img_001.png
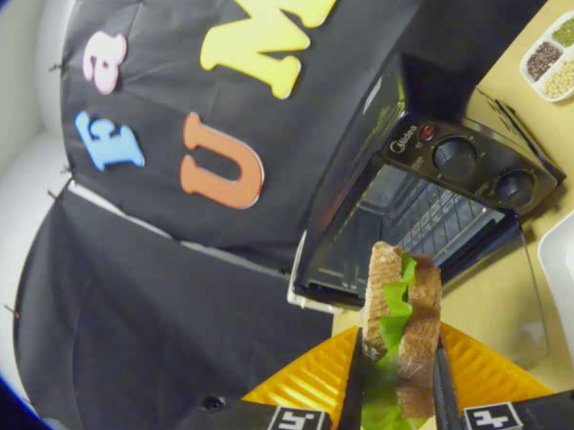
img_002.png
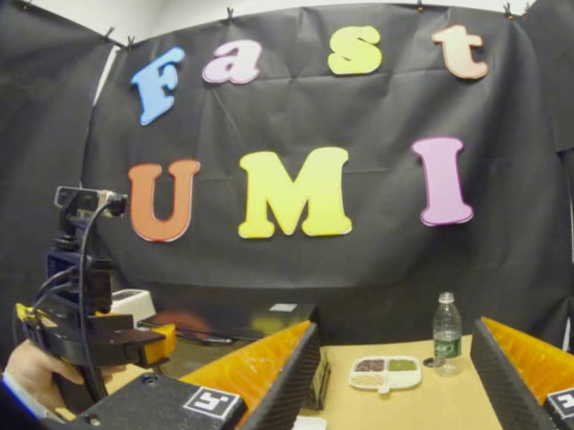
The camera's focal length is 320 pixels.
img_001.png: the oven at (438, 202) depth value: 38 centimetres
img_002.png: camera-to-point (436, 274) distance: 84 centimetres
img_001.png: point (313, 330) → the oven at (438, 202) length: 78 centimetres
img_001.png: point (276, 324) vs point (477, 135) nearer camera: point (477, 135)
